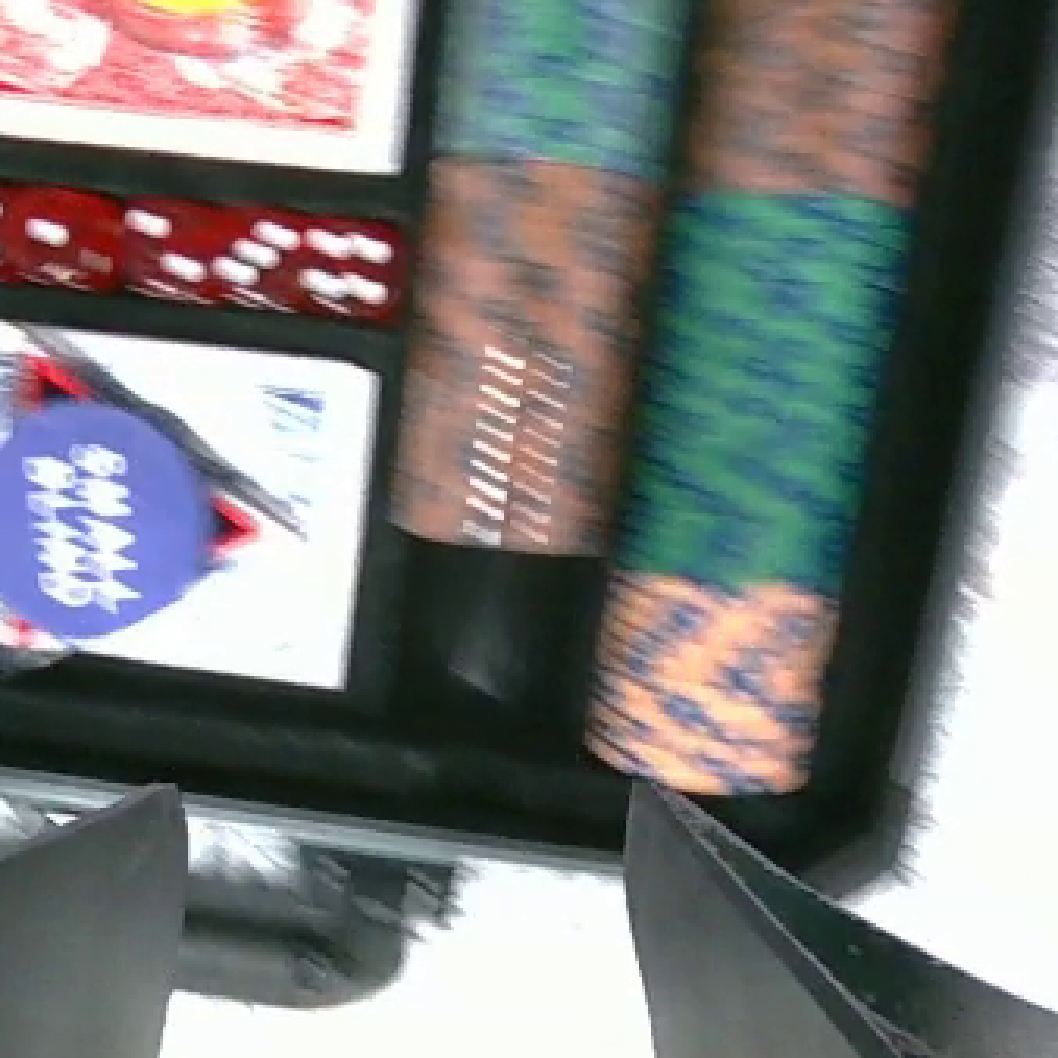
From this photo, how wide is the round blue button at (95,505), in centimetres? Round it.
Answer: 4cm
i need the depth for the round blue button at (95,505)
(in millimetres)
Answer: 236mm
